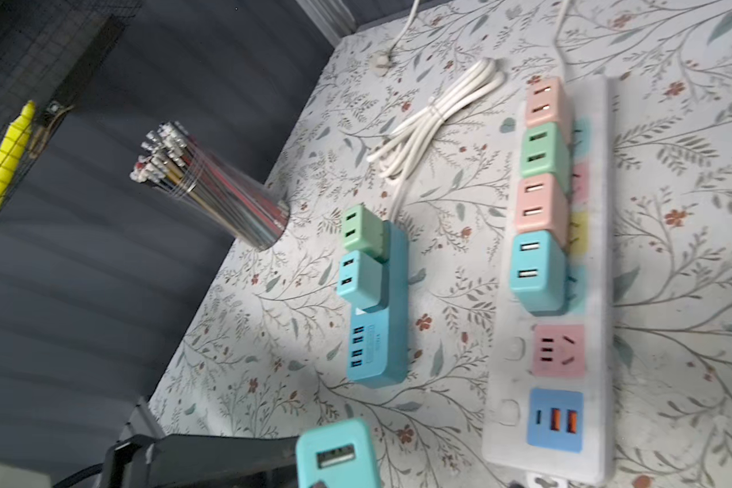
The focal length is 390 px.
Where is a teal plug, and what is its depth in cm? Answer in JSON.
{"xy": [334, 452], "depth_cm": 12.9}
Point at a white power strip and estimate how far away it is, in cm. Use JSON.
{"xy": [522, 329], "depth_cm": 28.1}
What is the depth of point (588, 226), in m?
0.282
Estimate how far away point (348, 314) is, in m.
0.439
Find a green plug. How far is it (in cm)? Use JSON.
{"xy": [361, 226], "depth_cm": 36.2}
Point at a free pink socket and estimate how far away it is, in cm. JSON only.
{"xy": [557, 341], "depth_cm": 26.4}
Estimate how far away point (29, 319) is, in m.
0.537
